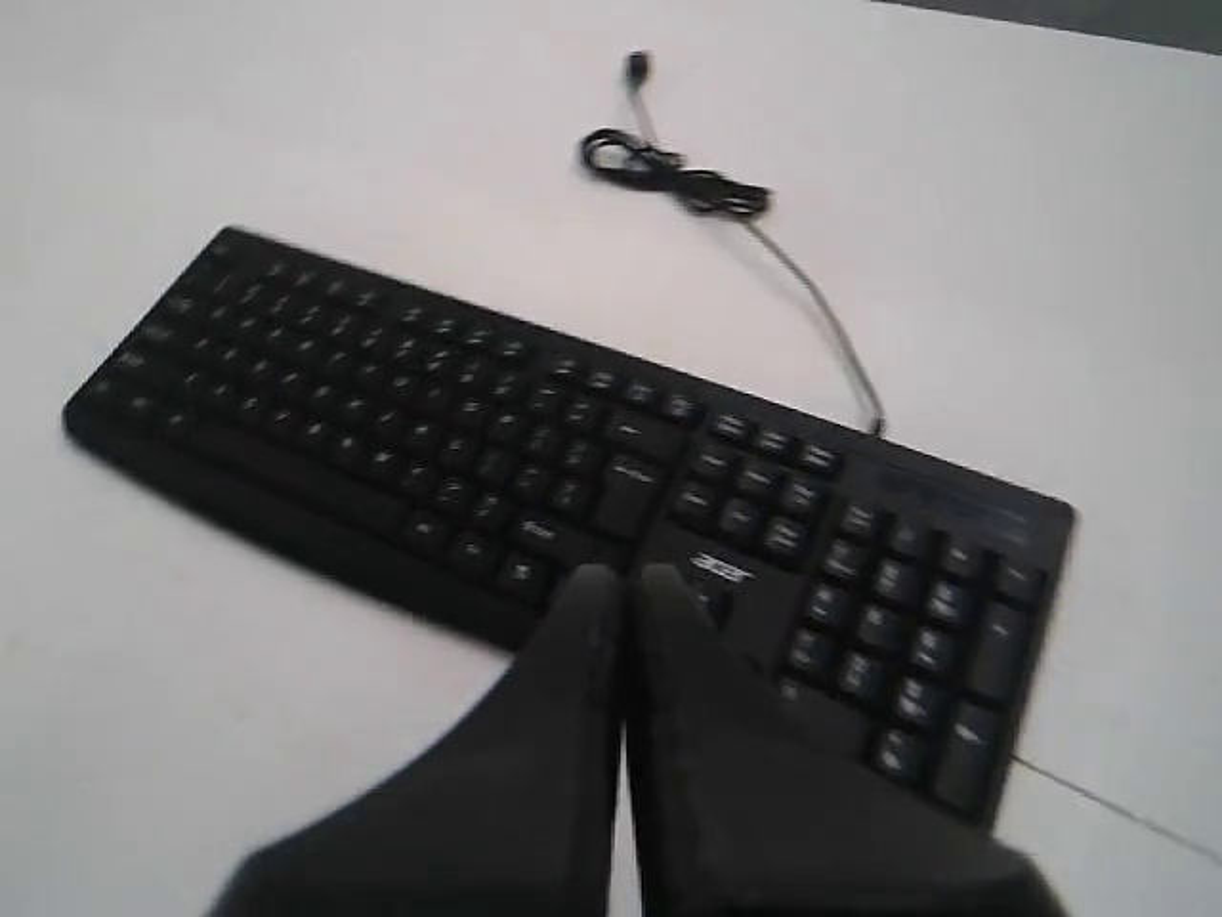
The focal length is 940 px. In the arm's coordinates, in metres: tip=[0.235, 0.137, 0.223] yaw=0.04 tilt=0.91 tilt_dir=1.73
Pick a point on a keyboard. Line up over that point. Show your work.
Keyboard: at (478, 440)
Where the gripper would land: (695, 882)
Error right in the picture ≈ -0.087 m
Error up in the picture ≈ 0.172 m
Picture right, in the arm's axes = (cos(yaw), sin(yaw)) = (cos(0.04), sin(0.04)) = (0.999, 0.040)
Picture up, in the arm's axes = (-sin(yaw), cos(yaw)) = (-0.040, 0.999)
Move = error right * picture right + error up * picture up = -0.087 * (0.999, 0.040) + 0.172 * (-0.040, 0.999) = (-0.094, 0.168) m
New position = tip + move = (0.235, 0.137) + (-0.094, 0.168) = (0.141, 0.305) m
Distance to move = sqrt((-0.094)^2 + 0.168^2) = 0.193 m
Lined up before moving (within 0.02 m)? 0.193 >= 0.02, so no
